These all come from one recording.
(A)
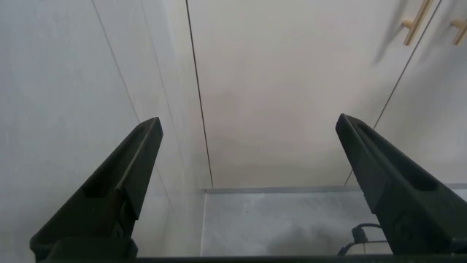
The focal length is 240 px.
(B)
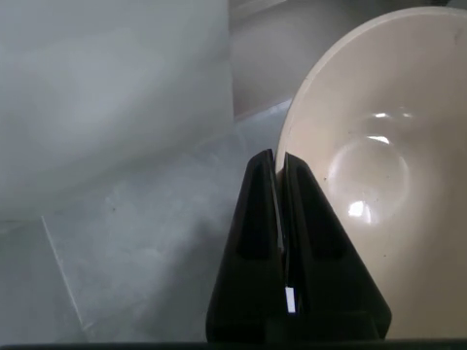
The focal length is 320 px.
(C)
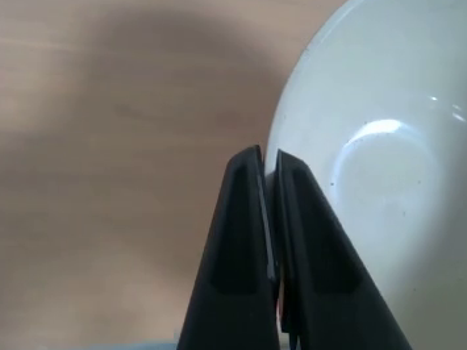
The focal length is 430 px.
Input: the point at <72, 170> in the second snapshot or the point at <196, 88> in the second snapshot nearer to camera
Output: point at <196, 88> in the second snapshot
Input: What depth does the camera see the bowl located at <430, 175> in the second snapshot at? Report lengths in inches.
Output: 6.5
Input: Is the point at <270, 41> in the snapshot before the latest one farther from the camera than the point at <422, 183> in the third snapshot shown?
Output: Yes.
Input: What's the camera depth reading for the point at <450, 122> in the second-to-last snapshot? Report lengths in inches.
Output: 6.1
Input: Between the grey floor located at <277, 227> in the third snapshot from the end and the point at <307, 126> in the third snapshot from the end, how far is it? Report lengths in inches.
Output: 13.6
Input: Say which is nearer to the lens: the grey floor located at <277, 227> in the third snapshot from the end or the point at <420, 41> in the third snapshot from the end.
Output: point at <420, 41> in the third snapshot from the end
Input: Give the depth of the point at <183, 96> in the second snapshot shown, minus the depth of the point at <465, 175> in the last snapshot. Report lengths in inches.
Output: 8.0
